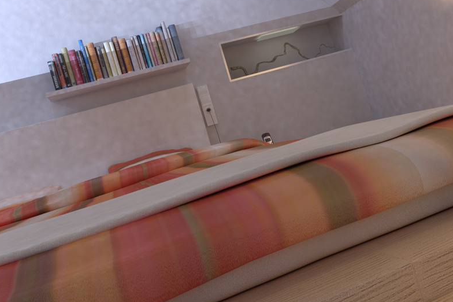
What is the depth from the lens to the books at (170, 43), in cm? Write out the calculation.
Opposite edges: (161, 22), (184, 59)
Physical span across the view: about 29.3 cm
Span in the image = sqrt((184 - 161)^2 + (59 - 22)^2) = 44 px
Focal length: about 510 px
Distance from the camera = focal length * physical span / span in the image = 510 * 29.3 / 44 = 339.6 cm
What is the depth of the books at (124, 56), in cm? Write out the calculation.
Opposite edges: (115, 36), (131, 71)
Physical span across the view: about 25.3 cm
Span in the image = sqrt((131 - 115)^2 + (71 - 36)^2) = 38 px
Distance from the camera = focal length * physical span / span in the image = 510 * 25.3 / 38 = 339.6 cm
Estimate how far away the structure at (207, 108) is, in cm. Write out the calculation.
Opposite edges: (201, 86), (212, 125)
Physical span across the view: about 29.0 cm
Span in the image = sqrt((212 - 201)^2 + (125 - 86)^2) = 41 px
Distance from the camera = focal length * physical span / span in the image = 510 * 29.0 / 41 = 360.7 cm
